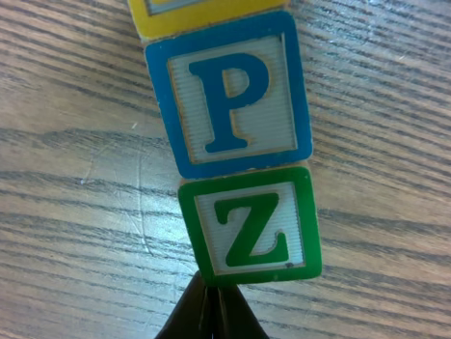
Aiming the tool tip at the yellow block @ (x=166, y=18) without moving forward requires 9mm to the left and 73mm up.
The distance from the fingertips to the green block @ (x=249, y=211) is 34mm.
